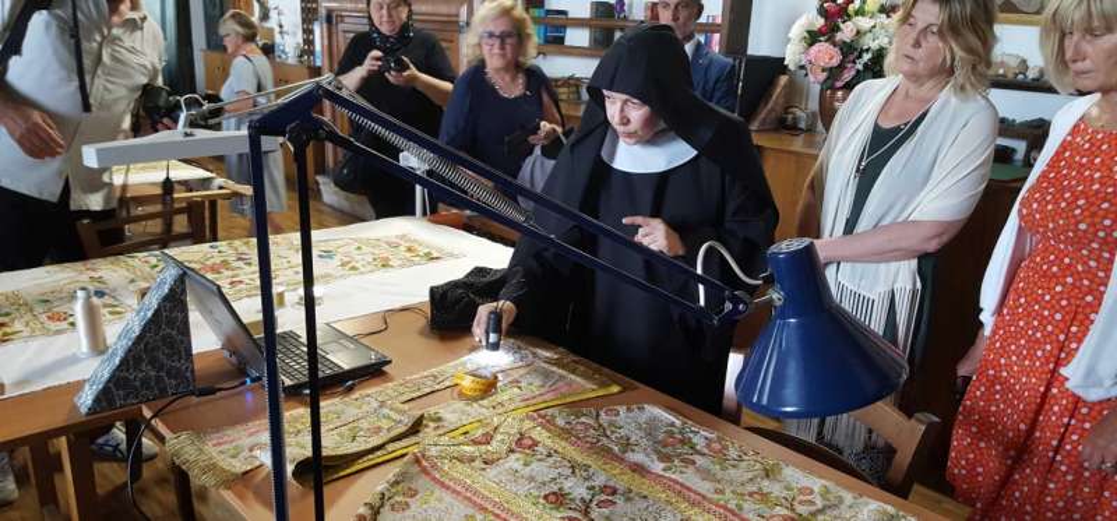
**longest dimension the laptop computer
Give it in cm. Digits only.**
42

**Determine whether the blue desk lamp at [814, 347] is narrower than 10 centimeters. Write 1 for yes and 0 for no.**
0

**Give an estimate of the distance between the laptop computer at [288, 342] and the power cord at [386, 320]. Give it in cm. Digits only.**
26

